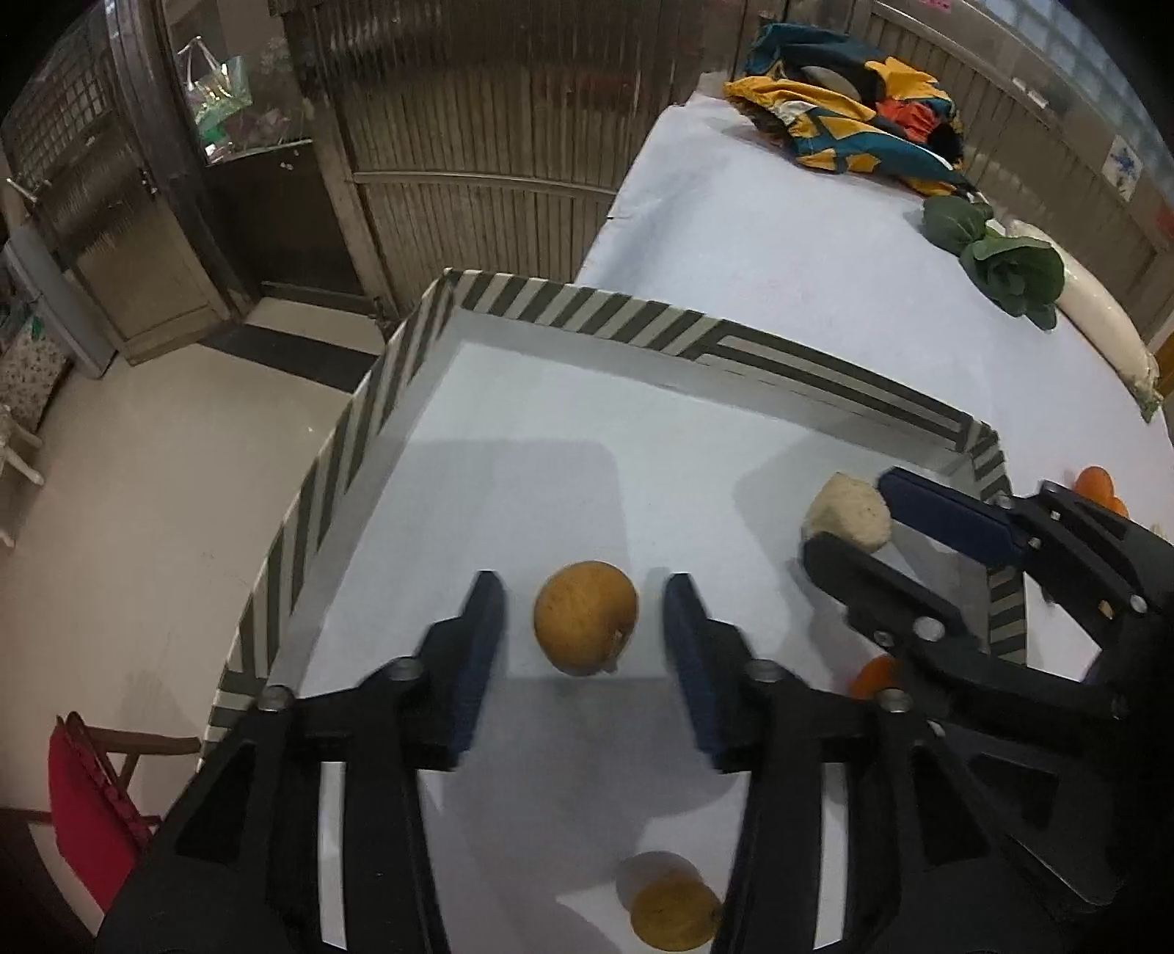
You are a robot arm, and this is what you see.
Question: The small brown fruit near [585, 610] width, in cm? Roughly is fine.
Answer: Around 3 cm

